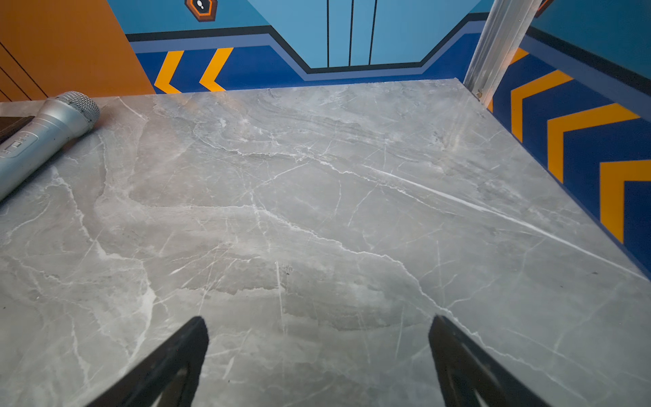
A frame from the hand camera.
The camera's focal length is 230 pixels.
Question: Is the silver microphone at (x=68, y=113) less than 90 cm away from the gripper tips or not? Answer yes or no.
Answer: yes

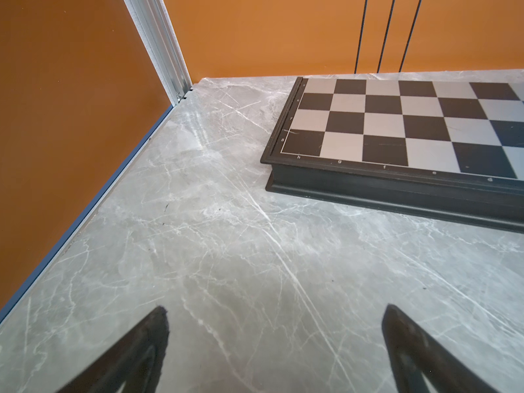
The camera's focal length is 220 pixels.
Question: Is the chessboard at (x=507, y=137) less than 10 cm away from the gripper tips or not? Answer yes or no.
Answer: no

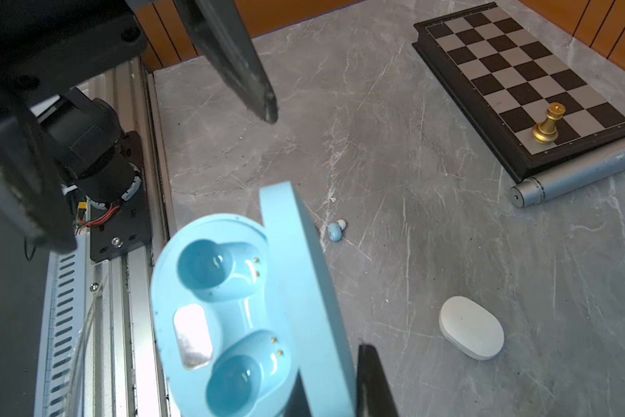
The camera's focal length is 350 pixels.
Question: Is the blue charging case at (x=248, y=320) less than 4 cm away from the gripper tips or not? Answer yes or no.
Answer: yes

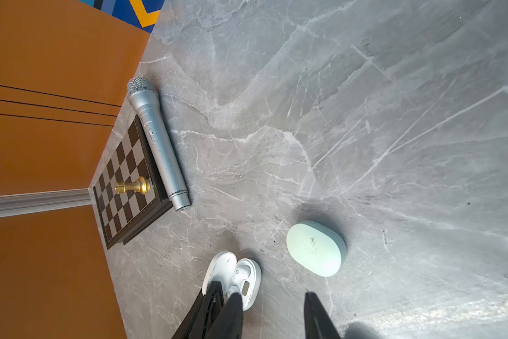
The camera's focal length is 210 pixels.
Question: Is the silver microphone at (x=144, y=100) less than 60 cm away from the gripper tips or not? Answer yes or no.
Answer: yes

